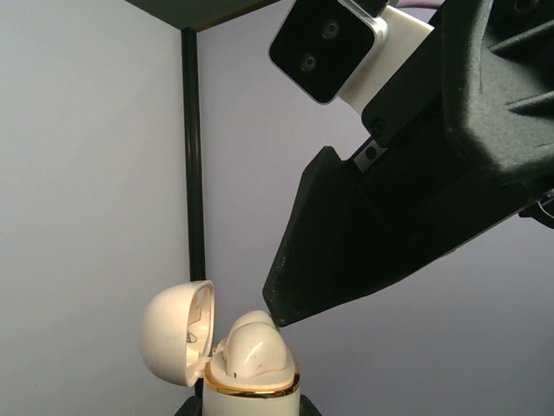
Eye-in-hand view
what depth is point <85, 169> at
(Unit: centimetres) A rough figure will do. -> 68 centimetres, roughly.
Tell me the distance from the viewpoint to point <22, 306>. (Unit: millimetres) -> Point <22, 306> sits about 573 millimetres away.
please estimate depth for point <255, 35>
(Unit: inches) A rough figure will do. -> Point <255, 35> sits about 33 inches away.
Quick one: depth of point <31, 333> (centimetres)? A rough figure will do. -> Approximately 58 centimetres.
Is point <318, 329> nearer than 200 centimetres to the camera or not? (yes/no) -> Yes
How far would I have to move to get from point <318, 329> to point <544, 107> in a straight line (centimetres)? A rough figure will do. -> roughly 73 centimetres
